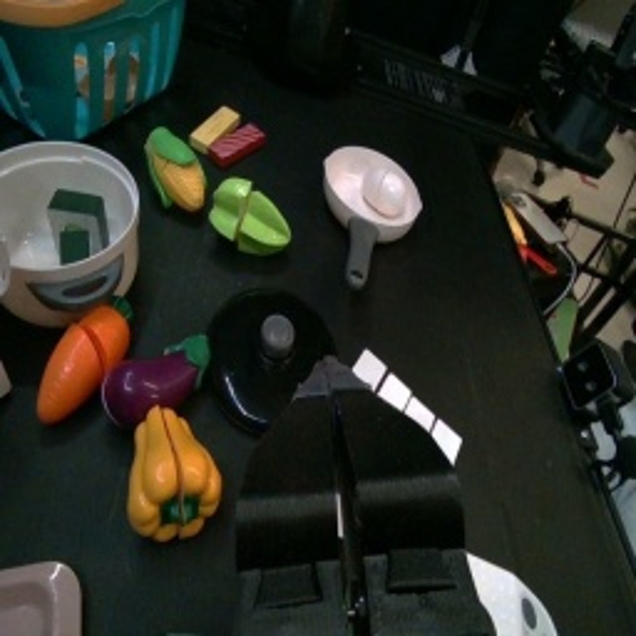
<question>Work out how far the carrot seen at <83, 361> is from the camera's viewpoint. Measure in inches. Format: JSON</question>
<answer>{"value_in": 9.9}</answer>
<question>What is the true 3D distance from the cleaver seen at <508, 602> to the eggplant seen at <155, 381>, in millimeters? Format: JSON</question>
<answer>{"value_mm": 241}</answer>
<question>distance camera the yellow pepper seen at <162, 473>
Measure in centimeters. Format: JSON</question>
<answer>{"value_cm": 21.1}</answer>
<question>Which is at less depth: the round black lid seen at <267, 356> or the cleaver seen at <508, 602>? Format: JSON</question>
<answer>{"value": "cleaver"}</answer>
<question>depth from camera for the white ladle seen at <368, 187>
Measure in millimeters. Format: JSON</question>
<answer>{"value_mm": 439}</answer>
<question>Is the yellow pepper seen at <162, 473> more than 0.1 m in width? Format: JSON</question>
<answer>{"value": false}</answer>
